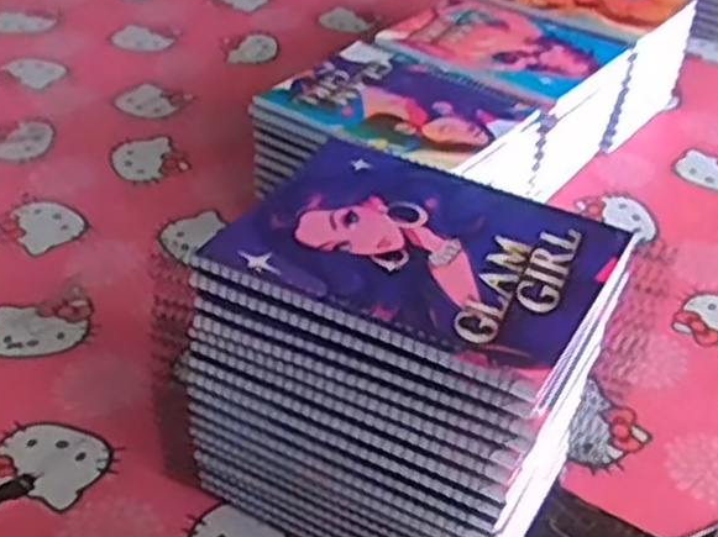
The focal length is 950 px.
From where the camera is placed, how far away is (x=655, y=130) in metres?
1.075

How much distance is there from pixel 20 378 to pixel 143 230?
20.6 cm

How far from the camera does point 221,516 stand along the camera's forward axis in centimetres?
60.6

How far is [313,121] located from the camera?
0.802 m

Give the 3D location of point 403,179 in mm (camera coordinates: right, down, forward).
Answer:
(26, -52, 570)

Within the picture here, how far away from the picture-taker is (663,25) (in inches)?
39.24

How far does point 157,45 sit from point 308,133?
1.567ft

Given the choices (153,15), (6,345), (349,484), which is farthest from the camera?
(153,15)

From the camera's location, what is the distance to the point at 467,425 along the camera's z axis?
0.465 metres

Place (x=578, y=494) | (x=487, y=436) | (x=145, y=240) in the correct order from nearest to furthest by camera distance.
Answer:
(x=487, y=436), (x=578, y=494), (x=145, y=240)

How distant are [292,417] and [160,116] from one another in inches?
23.70

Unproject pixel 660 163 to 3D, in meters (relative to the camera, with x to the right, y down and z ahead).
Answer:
(0.320, -0.110, 1.021)

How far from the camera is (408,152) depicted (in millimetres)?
762

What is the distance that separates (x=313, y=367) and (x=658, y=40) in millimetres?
662

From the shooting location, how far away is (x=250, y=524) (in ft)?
1.976

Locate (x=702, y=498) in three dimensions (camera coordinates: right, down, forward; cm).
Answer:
(23.5, 15.8, 64.2)

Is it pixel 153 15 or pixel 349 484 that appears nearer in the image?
pixel 349 484

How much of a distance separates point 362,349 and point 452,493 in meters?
0.091

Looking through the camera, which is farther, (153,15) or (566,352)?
(153,15)

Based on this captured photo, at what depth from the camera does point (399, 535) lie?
1.731 ft

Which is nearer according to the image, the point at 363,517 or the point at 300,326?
the point at 300,326

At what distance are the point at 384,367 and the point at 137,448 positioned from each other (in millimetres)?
253

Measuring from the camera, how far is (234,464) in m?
0.577
